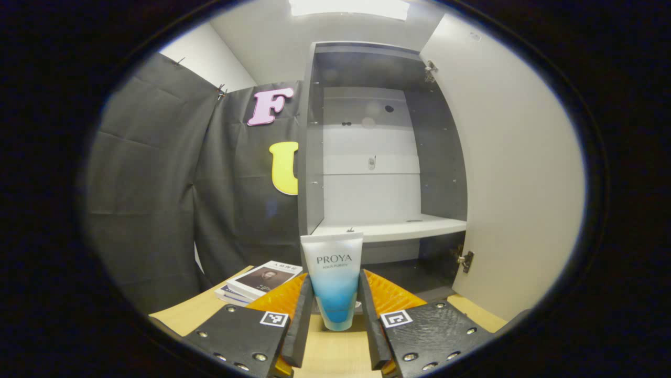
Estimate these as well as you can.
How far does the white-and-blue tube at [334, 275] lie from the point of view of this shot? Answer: Estimated at 12.7 cm.
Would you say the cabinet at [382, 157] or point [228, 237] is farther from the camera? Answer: Point [228, 237] is deeper.
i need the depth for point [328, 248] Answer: Approximately 13.0 cm.
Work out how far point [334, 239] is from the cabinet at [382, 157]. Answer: Somewhere around 55.0 cm.
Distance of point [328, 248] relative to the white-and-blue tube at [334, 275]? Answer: 3.0 cm or so.
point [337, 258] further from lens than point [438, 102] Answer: no
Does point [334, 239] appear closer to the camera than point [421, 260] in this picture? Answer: yes
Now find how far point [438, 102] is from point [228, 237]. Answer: Just about 122.0 cm.
